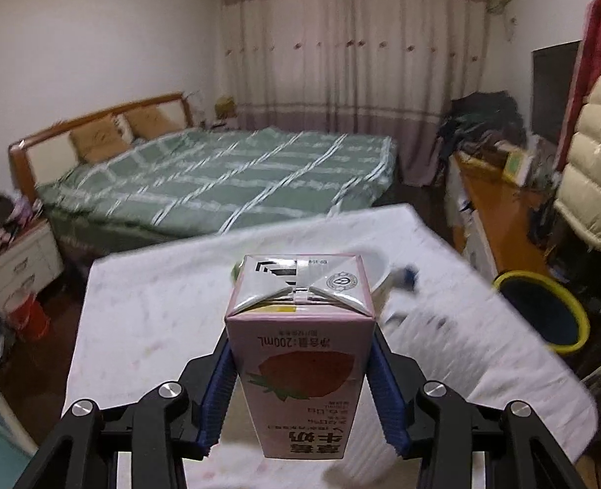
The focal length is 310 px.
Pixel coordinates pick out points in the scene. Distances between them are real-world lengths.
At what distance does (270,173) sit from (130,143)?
1490 mm

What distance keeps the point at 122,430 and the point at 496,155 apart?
2.196m

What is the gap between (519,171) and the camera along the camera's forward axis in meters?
1.454

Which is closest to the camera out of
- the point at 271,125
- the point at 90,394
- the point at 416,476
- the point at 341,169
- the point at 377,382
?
the point at 377,382

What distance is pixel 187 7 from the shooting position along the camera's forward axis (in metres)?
2.418

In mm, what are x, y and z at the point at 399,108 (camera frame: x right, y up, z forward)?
(989, 1369, 2747)

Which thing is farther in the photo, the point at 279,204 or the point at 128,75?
the point at 128,75

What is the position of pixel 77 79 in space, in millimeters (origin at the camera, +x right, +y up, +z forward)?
(-1729, 1316, 1644)

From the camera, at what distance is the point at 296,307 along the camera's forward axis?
95 mm

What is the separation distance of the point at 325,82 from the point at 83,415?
10.934 ft

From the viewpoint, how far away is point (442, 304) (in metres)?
0.398

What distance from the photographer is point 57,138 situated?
157.2 centimetres

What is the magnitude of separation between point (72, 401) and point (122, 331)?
130 mm

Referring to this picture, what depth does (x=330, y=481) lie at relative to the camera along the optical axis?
20.4 cm

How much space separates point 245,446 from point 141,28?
10.525 feet

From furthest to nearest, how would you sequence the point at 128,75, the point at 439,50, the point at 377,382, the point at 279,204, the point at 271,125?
the point at 271,125 > the point at 439,50 > the point at 128,75 > the point at 279,204 > the point at 377,382

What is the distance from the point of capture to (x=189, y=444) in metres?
0.057

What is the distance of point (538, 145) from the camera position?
1.457 metres

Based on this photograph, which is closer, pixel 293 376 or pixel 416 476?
pixel 293 376

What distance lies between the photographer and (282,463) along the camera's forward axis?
0.725 ft

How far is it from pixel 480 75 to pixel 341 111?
156.1 cm

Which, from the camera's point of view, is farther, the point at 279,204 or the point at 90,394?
the point at 279,204

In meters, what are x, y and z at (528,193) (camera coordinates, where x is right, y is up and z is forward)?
(1.266, 0.297, 1.330)
